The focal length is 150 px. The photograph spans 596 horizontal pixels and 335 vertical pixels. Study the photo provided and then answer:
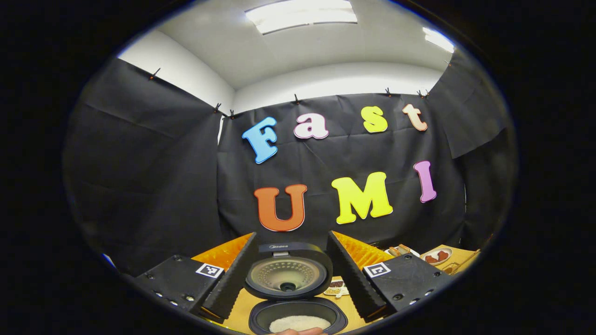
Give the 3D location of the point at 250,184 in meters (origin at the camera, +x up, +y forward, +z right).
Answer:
(-0.115, 0.896, -0.287)

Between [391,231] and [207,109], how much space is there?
1.549 metres

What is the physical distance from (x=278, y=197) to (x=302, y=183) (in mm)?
173

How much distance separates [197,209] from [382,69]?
2.581m

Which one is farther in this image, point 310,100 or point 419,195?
point 310,100

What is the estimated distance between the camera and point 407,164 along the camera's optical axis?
29.78 inches

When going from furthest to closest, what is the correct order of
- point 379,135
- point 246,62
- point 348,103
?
1. point 246,62
2. point 348,103
3. point 379,135

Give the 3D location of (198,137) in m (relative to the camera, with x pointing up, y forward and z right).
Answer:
(0.234, 0.805, -0.641)

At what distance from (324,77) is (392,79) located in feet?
2.864

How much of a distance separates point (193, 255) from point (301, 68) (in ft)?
8.555

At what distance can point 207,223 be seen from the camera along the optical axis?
705 mm

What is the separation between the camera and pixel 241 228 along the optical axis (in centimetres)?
78.1

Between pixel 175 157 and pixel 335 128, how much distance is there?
1036 mm

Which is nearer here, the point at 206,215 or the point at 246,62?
the point at 206,215

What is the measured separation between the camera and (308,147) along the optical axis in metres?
0.953

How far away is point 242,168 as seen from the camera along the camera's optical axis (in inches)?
36.99

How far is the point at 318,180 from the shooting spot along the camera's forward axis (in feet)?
2.849

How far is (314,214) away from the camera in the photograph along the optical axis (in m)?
0.797

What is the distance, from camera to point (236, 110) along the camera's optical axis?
1.141 meters

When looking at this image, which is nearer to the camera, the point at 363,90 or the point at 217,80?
the point at 363,90

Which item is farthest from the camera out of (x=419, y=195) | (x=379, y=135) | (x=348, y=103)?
(x=348, y=103)

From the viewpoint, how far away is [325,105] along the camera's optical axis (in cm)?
102.6

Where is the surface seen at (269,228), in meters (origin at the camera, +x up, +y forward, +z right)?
(-0.395, 0.781, -0.153)
